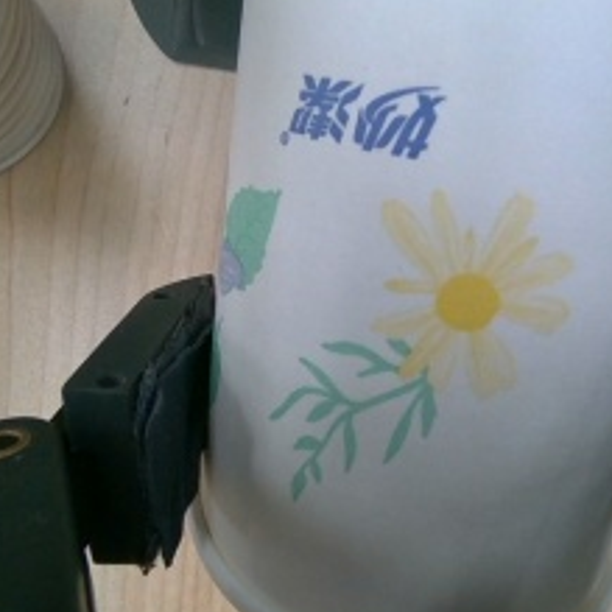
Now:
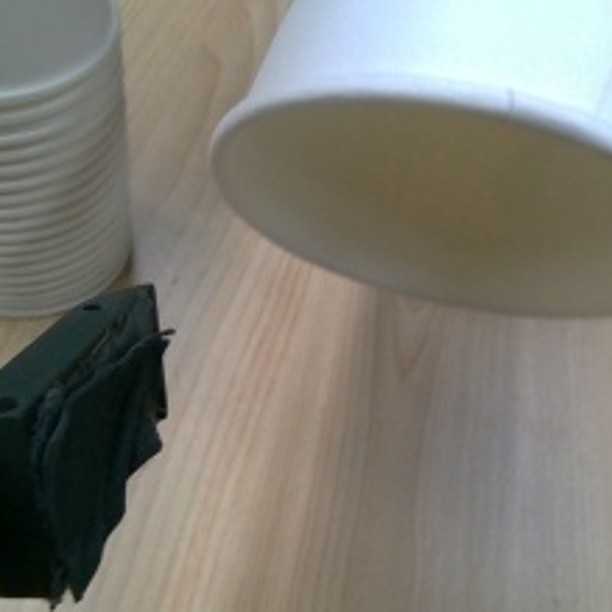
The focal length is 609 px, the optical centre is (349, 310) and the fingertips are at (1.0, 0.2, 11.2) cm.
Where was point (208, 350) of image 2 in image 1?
[184, 182]
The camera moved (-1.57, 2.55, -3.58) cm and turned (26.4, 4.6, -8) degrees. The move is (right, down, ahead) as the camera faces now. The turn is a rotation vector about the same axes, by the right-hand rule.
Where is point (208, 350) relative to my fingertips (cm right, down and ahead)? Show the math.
Match in image 1: (184, 182)
Lens distortion: small
Corrected for the turn = (184, 182) rotated by (-26.4, -4.6, 8) degrees = (129, 441)
Shift in y = 441 - 350 = 91 px
Pixels from centre = 441 - 310 = 131 px
Depth = (focal length × move down - pixels from centre × move ahead) / shift = (609 × 2.55 - 131 × (-3.58)) / 91 = (1552.95 - (-468.98)) / 91 = 2021.93 / 91 = 22.2 cm
Right of the camera = (x - centre x) × depth / focal length = (208 - 349) × 22.2 / 609 = -5.1 cm
Down from the camera = (y - centre y) × depth / focal length = (350 - 310) × 22.2 / 609 = 1.5 cm
From the fingertips = (right, down, depth) - fingertips = (-5.1, 1.5, 22.2) - (1.0, 0.2, 11.2) = (-6.1, 1.3, 11.0) cm
Between the fingers? no
